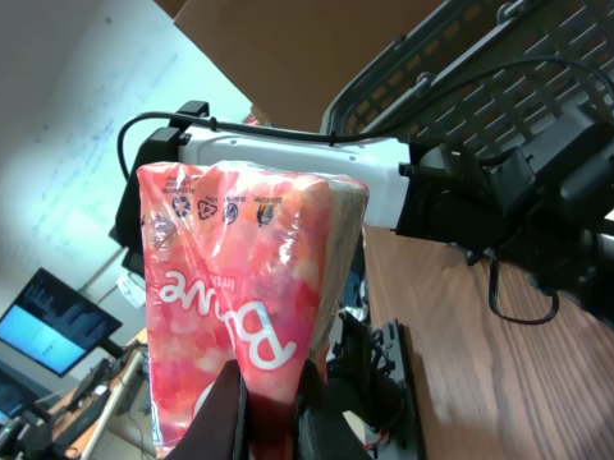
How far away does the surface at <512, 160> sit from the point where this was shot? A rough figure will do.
33 centimetres
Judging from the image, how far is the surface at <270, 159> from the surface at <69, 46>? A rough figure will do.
270 centimetres
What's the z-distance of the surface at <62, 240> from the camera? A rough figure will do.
294 centimetres
